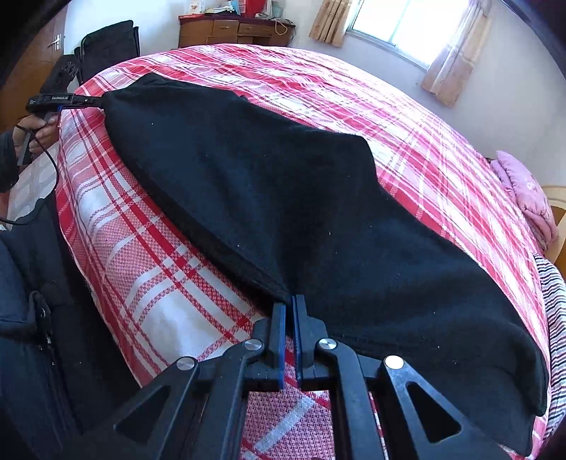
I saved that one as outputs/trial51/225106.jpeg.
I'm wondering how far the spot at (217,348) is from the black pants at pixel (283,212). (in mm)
101

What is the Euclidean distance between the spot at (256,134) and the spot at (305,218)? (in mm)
106

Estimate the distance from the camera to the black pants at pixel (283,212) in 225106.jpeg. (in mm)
155

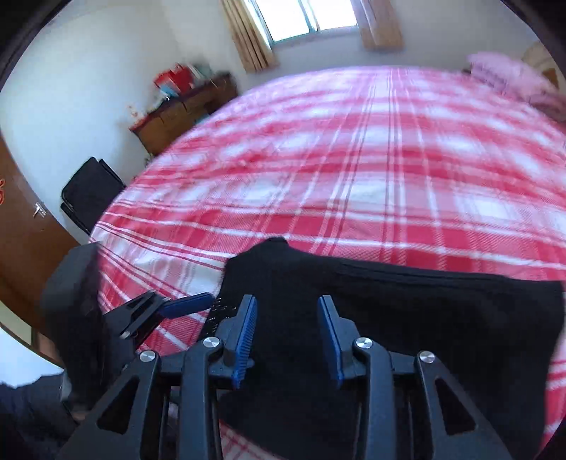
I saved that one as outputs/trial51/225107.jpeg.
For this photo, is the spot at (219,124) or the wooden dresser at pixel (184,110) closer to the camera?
spot at (219,124)

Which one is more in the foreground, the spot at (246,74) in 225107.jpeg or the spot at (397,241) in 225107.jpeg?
spot at (397,241) in 225107.jpeg

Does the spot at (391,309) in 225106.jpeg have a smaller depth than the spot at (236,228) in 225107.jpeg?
Yes.

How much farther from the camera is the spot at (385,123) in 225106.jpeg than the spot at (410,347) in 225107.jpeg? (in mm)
263

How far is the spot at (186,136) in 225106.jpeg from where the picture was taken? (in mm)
187

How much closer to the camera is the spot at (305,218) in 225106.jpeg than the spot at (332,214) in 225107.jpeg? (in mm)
101

